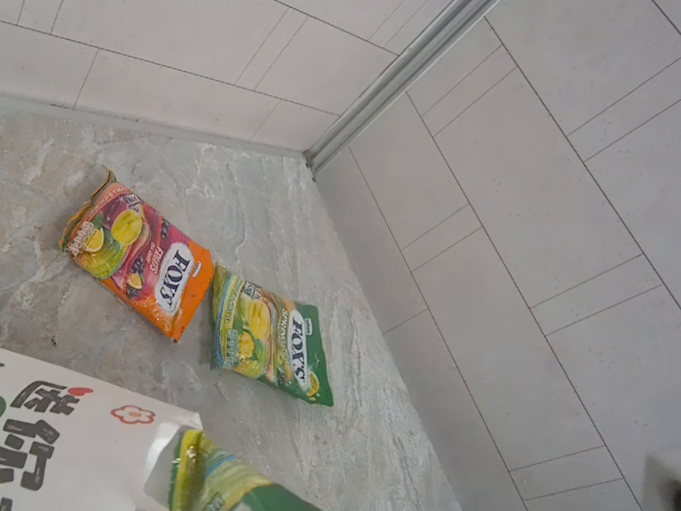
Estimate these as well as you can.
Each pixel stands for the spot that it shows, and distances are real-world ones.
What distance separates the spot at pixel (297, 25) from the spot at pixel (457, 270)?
41.4 cm
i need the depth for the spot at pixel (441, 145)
89.1 cm
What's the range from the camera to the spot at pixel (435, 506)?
71.6 cm
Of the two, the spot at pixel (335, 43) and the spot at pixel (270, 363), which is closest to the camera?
the spot at pixel (270, 363)
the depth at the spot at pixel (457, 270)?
87.0 cm
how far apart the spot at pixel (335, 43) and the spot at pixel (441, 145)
22.7 cm
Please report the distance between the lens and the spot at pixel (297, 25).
71.2 cm
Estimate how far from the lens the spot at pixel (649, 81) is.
75.1 cm
